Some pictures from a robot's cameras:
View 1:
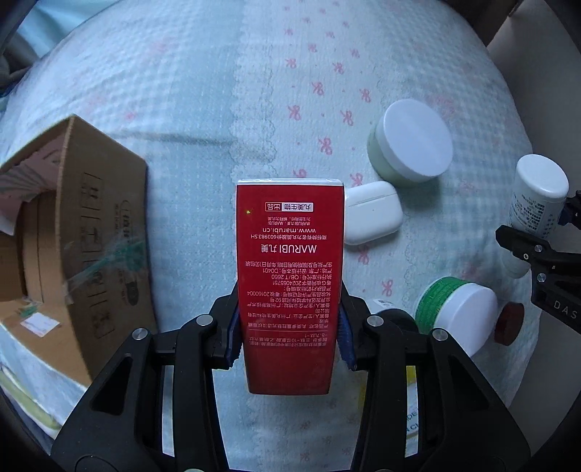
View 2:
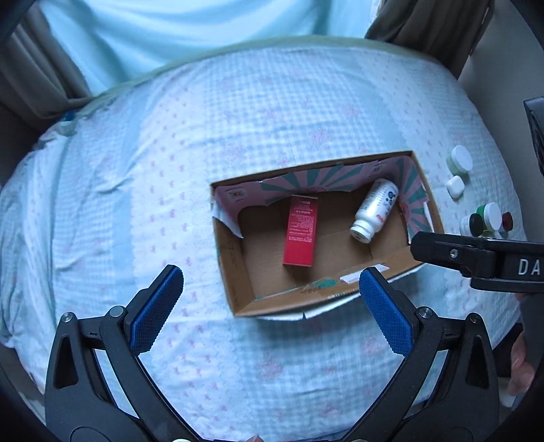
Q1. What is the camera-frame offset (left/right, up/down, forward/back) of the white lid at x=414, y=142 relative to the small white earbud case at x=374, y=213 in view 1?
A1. right 3.2 centimeters, up 5.5 centimeters and back 1.7 centimeters

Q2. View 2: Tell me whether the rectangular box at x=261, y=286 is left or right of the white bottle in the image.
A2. left

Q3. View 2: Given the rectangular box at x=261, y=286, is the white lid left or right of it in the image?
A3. right

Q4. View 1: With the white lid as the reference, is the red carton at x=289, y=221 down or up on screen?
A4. down

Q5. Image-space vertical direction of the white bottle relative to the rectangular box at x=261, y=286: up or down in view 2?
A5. up

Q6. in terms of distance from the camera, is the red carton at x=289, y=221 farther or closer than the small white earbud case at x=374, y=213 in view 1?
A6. closer

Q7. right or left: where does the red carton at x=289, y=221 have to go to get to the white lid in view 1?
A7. right

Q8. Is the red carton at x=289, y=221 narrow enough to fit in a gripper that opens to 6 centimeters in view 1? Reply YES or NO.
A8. YES

